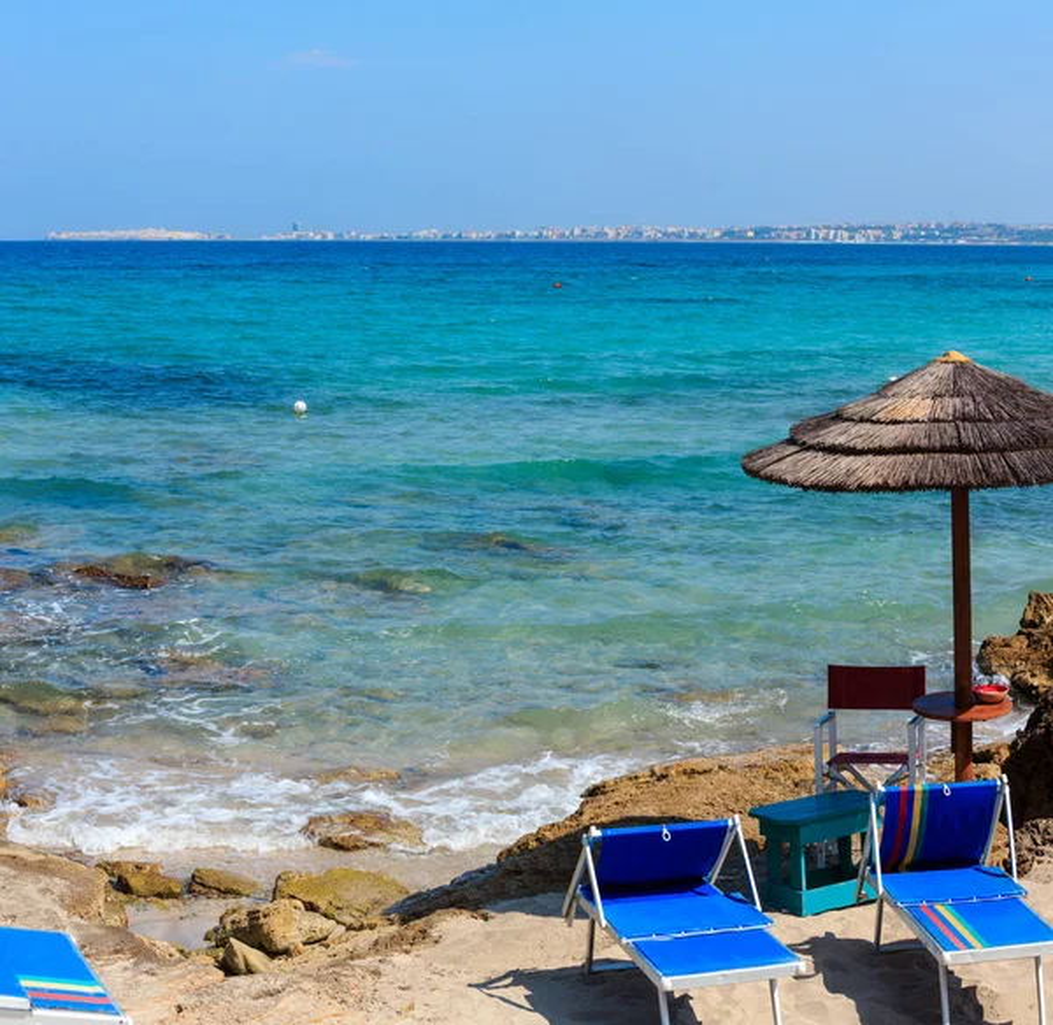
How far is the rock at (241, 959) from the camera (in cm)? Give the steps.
Edge pixels: (219, 958), (270, 958)
Physical size: about 23.1 cm
Size in the image = 270 - 219 = 51 px
Focal length: about 1420 px
Depth = focal length * physical size / size in the image = 1420 * 23.1 / 51 = 643.2 cm
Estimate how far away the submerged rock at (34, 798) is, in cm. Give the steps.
Edge pixels: (10, 799), (54, 795)
Physical size: about 29.5 cm
Size in the image = sqrt((54 - 10)^2 + (799 - 795)^2) = 44 px
Depth = focal length * physical size / size in the image = 1420 * 29.5 / 44 = 952.0 cm
